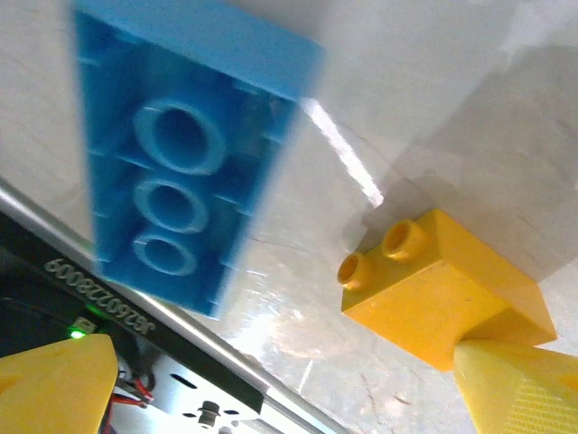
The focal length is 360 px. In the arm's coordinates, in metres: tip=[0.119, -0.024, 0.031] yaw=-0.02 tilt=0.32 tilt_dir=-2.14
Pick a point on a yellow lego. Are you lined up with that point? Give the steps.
Yellow lego: at (432, 288)
Going straight down, the gripper lands at: (299, 282)
Offset right in the picture ~ 0.030 m
Offset up in the picture ~ 0.027 m
Picture right, in the arm's axes = (cos(yaw), sin(yaw)) = (cos(-0.02), sin(-0.02)) = (1.000, -0.020)
Picture up, in the arm's axes = (-sin(yaw), cos(yaw)) = (0.020, 1.000)
Move = offset right * picture right + offset up * picture up = 0.030 * (1.000, -0.020) + 0.027 * (0.020, 1.000) = (0.031, 0.026) m
New position = tip + move = (0.119, -0.024) + (0.031, 0.026) = (0.150, 0.002) m
Distance to move = sqrt(0.031**2 + 0.026**2) = 0.040 m
Lined up (within 0.02 m)? 0.040 >= 0.02, so no
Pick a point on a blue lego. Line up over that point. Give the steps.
Blue lego: at (193, 85)
Going straight down, the gripper lands at: (299, 282)
Offset right in the picture ~ -0.014 m
Offset up in the picture ~ 0.068 m
Picture right, in the arm's axes = (cos(yaw), sin(yaw)) = (cos(-0.02), sin(-0.02)) = (1.000, -0.020)
Picture up, in the arm's axes = (-sin(yaw), cos(yaw)) = (0.020, 1.000)
Move = offset right * picture right + offset up * picture up = -0.014 * (1.000, -0.020) + 0.068 * (0.020, 1.000) = (-0.013, 0.068) m
New position = tip + move = (0.119, -0.024) + (-0.013, 0.068) = (0.106, 0.044) m
Distance to move = sqrt((-0.013)**2 + 0.068**2) = 0.069 m
Lined up before moving (within 0.02 m)? 0.069 >= 0.02, so no
